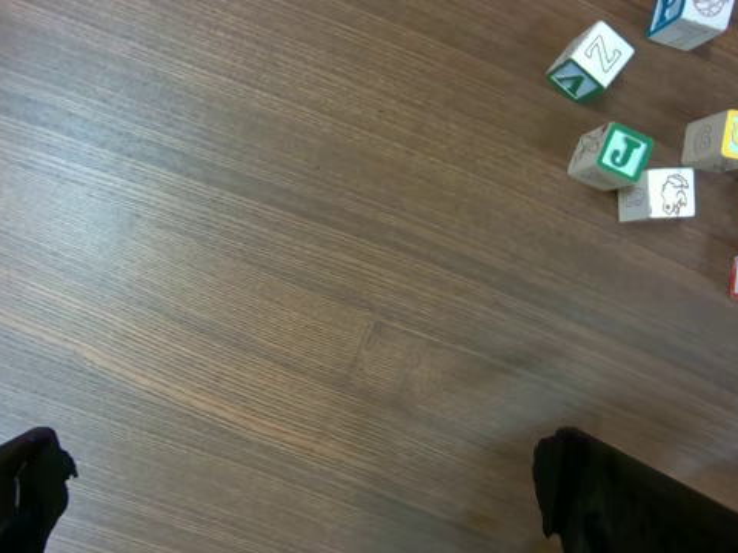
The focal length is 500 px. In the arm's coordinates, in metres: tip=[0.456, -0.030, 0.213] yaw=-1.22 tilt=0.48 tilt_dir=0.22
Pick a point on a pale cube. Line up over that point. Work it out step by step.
Pale cube: pixel (661, 198)
Where the gripper would land: (281, 335)
Offset right in the image ≈ 0.235 m
Offset up in the image ≈ 0.089 m
Image right, in the arm's axes = (cos(yaw), sin(yaw)) = (cos(-1.22), sin(-1.22)) = (0.344, -0.939)
Image up, in the arm's axes = (-sin(yaw), cos(yaw)) = (0.939, 0.344)
Move = offset right × image right + offset up × image up = 0.235 × (0.344, -0.939) + 0.089 × (0.939, 0.344) = (0.164, -0.190) m
Target = tip + move = (0.456, -0.030) + (0.164, -0.190) = (0.620, -0.220) m
Length of the move = √(0.164² + (-0.190)²) = 0.251 m
Already lined up (within 0.02 m)? 0.251 ≥ 0.02, so no
